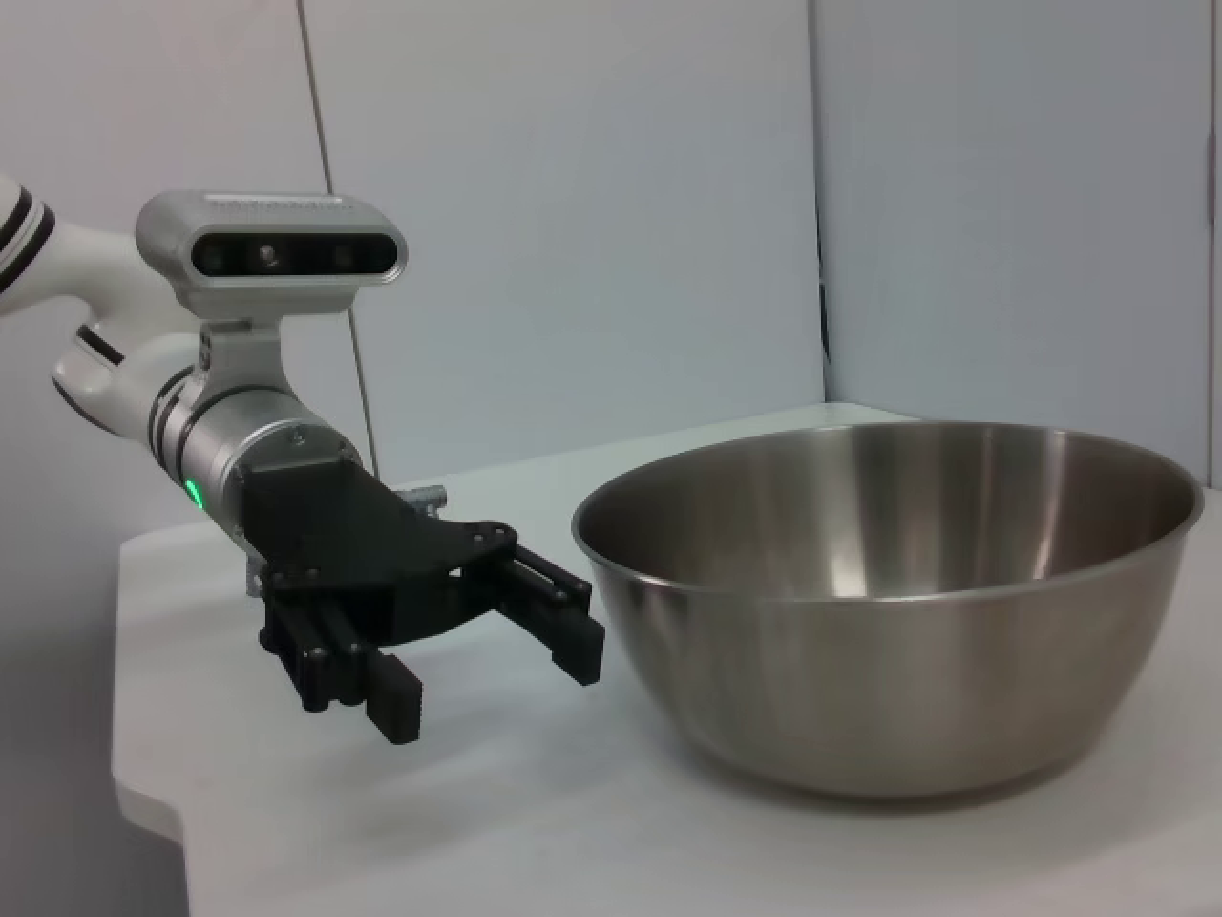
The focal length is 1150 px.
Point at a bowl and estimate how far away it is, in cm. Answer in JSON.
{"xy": [881, 610], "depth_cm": 34.3}
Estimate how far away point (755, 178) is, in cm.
97.0
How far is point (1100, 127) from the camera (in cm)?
70.6
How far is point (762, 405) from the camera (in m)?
1.019
